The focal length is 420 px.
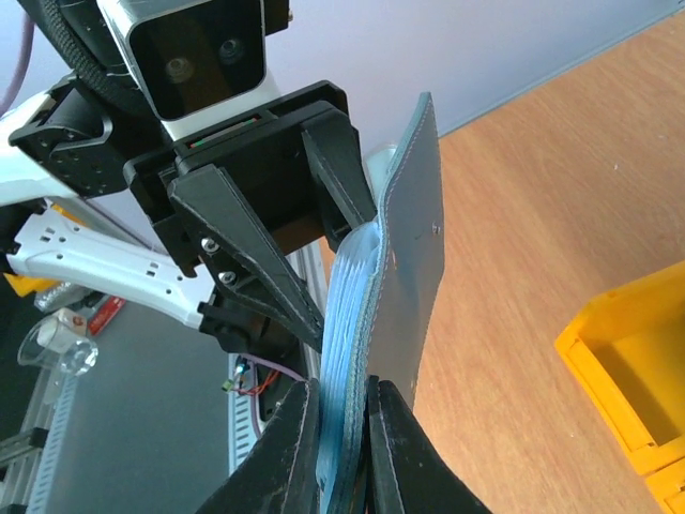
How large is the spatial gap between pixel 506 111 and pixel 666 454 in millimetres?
490

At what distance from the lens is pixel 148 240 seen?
2.557 ft

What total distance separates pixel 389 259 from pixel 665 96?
599mm

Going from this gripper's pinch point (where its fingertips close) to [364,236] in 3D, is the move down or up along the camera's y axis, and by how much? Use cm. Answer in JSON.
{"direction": "up", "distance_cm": 3.9}

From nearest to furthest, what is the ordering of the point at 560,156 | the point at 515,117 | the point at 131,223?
the point at 560,156 → the point at 515,117 → the point at 131,223

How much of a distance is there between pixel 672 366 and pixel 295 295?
38.4 centimetres

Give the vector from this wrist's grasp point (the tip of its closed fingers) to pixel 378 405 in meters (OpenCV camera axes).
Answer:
(0.006, -0.006, -0.019)

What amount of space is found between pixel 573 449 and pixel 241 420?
37.3cm

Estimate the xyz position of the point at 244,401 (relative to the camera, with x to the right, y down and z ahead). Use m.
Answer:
(-0.125, 0.193, 0.551)

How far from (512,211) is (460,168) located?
0.376 ft

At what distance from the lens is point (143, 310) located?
776mm

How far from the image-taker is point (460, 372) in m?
0.45

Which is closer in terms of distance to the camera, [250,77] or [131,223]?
[250,77]

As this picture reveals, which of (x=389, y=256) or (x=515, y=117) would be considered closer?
(x=389, y=256)

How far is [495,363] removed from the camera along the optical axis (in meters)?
0.43

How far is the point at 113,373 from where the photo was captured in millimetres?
714

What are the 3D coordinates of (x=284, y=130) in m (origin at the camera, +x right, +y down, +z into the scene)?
(-0.022, -0.050, 0.170)

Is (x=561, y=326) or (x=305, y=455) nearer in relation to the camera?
(x=305, y=455)

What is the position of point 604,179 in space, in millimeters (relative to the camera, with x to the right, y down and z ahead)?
(313, -88, 493)

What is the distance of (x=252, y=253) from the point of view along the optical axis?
0.14m

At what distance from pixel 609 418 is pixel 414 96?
0.53 meters

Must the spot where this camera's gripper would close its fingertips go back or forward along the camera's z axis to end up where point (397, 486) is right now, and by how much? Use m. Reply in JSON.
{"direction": "back", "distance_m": 0.042}

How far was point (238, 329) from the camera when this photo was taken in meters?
0.47

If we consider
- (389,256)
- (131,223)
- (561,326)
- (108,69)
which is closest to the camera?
(389,256)

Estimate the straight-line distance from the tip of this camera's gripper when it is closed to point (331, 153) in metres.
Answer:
0.10

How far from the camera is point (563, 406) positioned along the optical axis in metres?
0.38

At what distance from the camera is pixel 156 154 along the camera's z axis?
0.560 feet
